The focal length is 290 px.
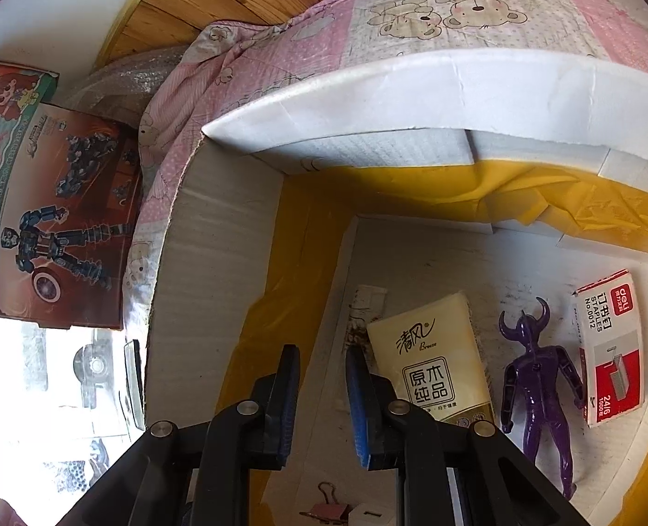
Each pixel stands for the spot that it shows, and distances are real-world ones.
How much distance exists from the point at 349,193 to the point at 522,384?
0.128 metres

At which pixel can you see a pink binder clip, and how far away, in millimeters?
(327, 507), 155 millimeters

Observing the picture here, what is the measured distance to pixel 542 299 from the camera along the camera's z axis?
106 millimetres

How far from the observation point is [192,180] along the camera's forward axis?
0.319ft

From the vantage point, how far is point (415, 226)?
0.161m

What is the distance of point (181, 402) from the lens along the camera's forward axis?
3.97 inches

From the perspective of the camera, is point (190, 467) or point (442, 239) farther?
point (442, 239)

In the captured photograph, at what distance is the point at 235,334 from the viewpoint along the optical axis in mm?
123

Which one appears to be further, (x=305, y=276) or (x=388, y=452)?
(x=305, y=276)

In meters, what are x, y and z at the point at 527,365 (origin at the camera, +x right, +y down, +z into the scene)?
(0.097, 0.047, 0.103)

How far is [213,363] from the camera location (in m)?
0.114

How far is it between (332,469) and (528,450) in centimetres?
13.5

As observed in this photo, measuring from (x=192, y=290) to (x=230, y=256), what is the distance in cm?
2.2

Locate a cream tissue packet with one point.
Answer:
(436, 364)

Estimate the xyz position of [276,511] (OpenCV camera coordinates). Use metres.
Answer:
(-0.038, 0.197, 0.159)

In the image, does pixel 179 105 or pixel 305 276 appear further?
pixel 179 105

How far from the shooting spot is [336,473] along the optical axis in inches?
6.46

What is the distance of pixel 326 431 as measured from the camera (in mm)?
175

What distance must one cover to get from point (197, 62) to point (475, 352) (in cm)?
50.6
